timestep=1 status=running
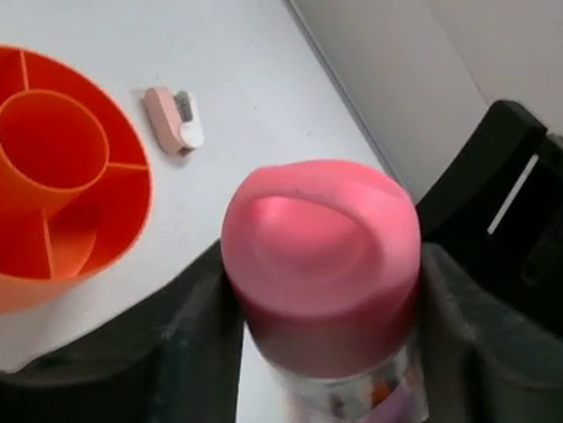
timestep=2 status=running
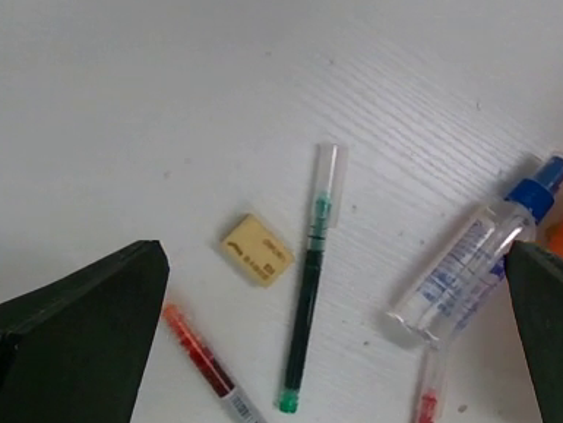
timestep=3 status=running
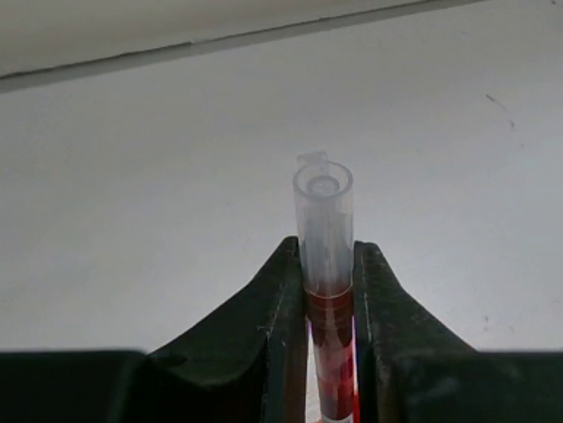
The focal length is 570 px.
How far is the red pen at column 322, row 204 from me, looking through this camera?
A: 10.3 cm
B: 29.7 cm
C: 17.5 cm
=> A: 10.3 cm
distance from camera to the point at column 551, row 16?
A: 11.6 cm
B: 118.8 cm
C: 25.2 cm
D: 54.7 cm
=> D: 54.7 cm
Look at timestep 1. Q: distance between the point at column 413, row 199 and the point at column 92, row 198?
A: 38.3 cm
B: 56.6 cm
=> B: 56.6 cm
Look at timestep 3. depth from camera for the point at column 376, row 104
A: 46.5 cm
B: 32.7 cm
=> A: 46.5 cm
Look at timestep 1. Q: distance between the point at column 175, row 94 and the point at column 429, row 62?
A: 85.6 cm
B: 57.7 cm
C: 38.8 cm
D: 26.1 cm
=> C: 38.8 cm
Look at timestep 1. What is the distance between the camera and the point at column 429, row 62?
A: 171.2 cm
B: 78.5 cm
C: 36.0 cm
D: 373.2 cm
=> B: 78.5 cm
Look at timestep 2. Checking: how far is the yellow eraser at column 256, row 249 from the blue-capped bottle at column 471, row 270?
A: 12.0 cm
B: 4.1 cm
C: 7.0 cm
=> A: 12.0 cm
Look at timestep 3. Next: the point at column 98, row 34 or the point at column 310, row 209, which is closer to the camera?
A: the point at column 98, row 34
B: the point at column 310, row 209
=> B: the point at column 310, row 209
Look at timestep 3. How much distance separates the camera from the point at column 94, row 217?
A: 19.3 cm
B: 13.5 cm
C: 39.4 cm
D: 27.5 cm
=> C: 39.4 cm
